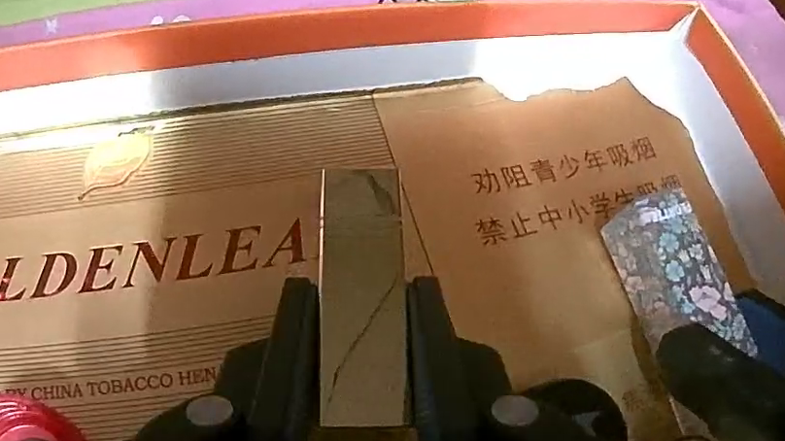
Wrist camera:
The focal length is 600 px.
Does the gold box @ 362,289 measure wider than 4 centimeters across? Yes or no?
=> no
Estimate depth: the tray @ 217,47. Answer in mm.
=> 142 millimeters.
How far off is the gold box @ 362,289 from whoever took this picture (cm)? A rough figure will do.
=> Roughly 12 centimeters from the viewpoint.
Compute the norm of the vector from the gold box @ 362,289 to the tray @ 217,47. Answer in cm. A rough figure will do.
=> Roughly 7 centimeters.
